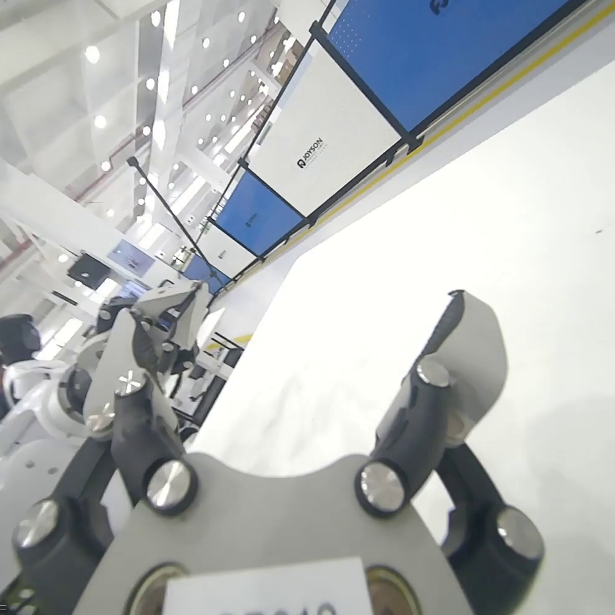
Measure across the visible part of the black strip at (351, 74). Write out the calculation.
True span: about 105.1 cm
Endpoints: (311, 25), (408, 143)
Apparent span = sqrt((408 - 311)^2 + (143 - 25)^2) = 153 px
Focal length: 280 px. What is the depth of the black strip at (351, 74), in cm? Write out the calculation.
Distance from the camera = focal length * true span / apparent span = 280 * 105.1 / 153 = 192.3 cm
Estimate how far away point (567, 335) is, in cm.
16.7
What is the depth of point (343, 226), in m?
2.37
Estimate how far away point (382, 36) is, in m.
1.75
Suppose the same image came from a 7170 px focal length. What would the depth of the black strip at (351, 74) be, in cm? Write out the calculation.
Distance from the camera = focal length * true span / apparent span = 7170 * 105.1 / 153 = 4925.3 cm
